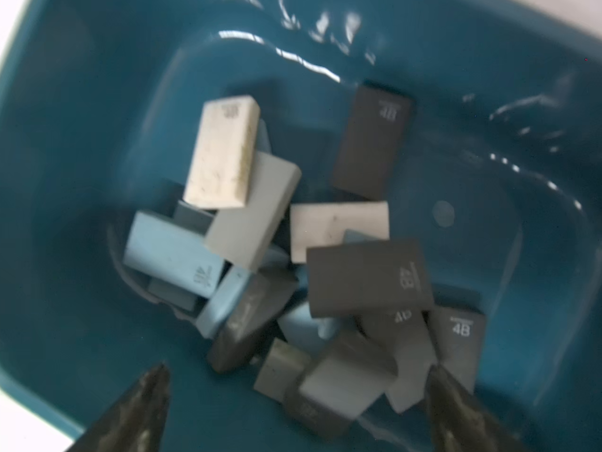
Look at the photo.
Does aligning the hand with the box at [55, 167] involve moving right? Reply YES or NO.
NO
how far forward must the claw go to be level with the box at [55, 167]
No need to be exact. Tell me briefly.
65 mm.
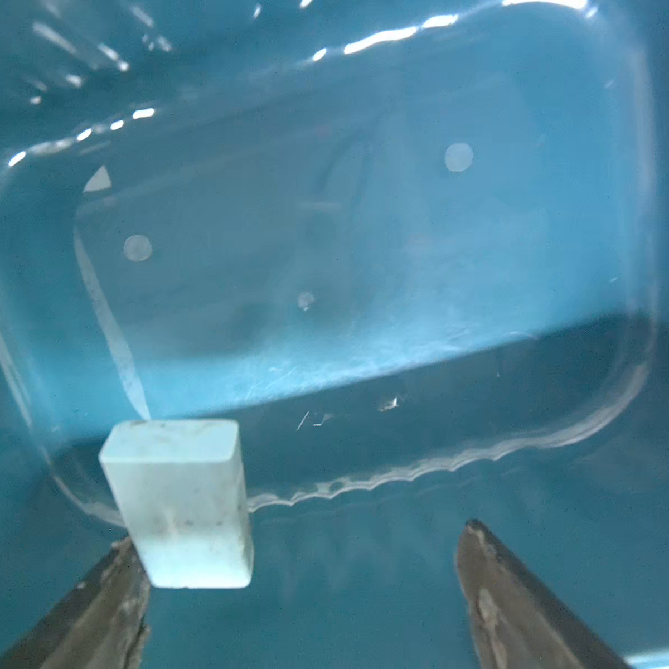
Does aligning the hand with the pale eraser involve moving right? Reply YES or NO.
NO
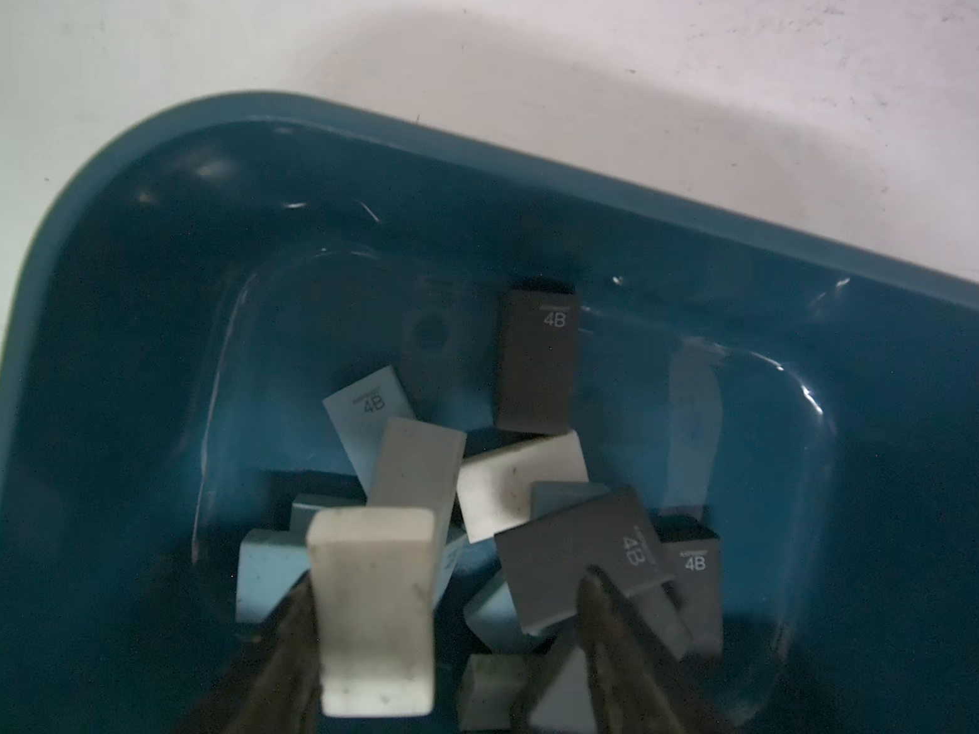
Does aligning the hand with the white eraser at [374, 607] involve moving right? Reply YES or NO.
NO
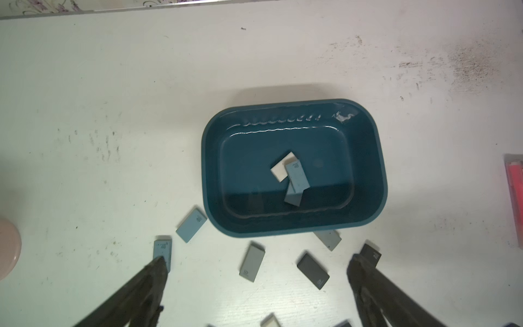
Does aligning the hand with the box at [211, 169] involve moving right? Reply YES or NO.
NO
